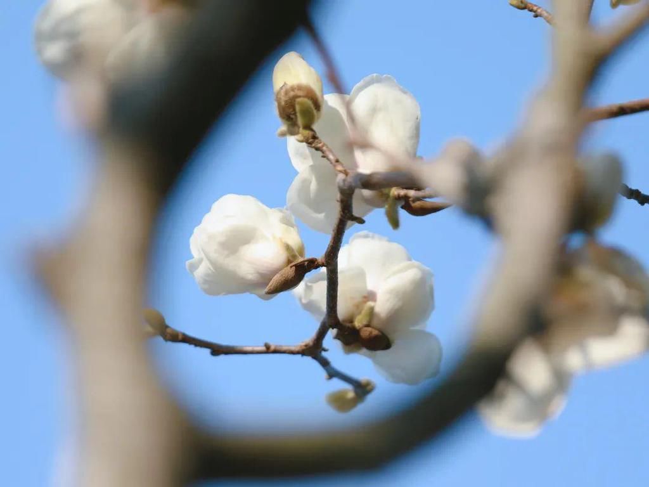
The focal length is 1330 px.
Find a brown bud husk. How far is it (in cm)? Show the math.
Position in the image: (291, 276)
Opposite edges: (264, 293), (317, 259)
Span in pixels = √((317 - 264)² + (293 - 259)²) = 63 px
Real span ≈ 2.8 cm
Distance = focal length · real span / span in pixels = 1330 · 2.8 / 63 = 59.1 cm
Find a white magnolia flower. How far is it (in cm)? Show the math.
Position in the image: (333, 128)
Opposite edges: (296, 216), (402, 87)
Span in pixels = √((402 - 296)² + (216 - 87)²) = 167 px
Real span ≈ 7.3 cm
Distance = focal length · real span / span in pixels = 1330 · 7.3 / 167 = 58.1 cm
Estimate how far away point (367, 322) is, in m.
0.62
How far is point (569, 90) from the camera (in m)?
0.36
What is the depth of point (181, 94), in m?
0.35
